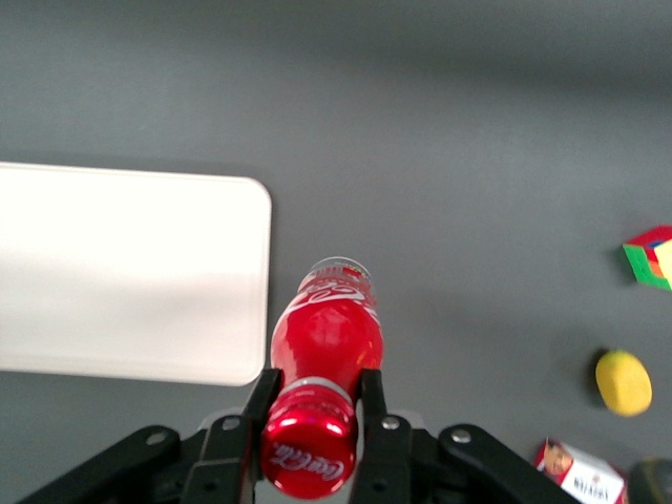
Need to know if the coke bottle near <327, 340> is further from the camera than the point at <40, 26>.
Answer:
no
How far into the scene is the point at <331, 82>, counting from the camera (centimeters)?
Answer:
47 centimeters
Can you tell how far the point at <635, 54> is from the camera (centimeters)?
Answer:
47 centimeters
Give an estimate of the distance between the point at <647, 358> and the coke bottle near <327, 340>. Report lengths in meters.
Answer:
0.53 meters
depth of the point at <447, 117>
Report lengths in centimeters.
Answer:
48 centimeters
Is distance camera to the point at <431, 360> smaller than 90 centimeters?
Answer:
yes
